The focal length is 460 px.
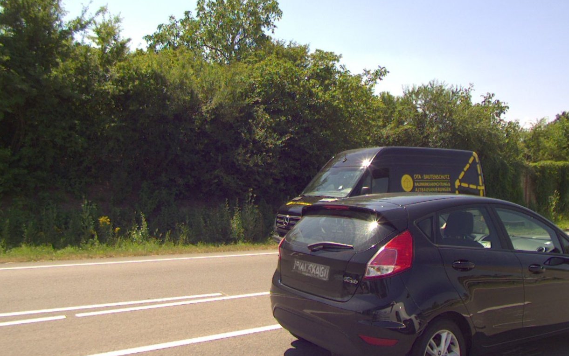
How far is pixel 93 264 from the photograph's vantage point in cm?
845

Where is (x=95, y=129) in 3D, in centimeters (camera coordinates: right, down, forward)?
(-625, -154, 1474)

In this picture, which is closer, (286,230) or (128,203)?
(286,230)

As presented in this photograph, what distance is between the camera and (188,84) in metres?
15.0

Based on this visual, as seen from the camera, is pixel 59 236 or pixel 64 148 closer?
pixel 59 236

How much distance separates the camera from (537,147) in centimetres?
3855

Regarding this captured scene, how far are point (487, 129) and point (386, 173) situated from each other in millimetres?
12349

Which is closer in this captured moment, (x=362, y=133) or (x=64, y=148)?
(x=64, y=148)

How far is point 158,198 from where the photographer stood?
49.4ft

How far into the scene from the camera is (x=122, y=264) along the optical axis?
859 cm

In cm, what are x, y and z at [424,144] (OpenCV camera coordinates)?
(679, -155, 2306)

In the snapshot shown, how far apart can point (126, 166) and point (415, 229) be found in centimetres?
1355

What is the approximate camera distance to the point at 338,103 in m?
17.1

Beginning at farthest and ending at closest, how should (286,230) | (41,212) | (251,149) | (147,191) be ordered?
(251,149), (147,191), (41,212), (286,230)

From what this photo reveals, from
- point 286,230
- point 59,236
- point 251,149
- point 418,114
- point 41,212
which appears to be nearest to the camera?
point 286,230

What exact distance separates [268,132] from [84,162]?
6.38 meters

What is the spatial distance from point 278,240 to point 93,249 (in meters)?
8.91

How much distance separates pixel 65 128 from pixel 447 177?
1128 cm

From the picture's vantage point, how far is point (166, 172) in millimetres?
15693

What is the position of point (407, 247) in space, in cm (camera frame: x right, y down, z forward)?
(92, 50, 353)

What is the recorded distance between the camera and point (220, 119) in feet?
51.0

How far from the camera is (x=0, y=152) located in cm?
1303

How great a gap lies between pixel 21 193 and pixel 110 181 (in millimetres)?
2663
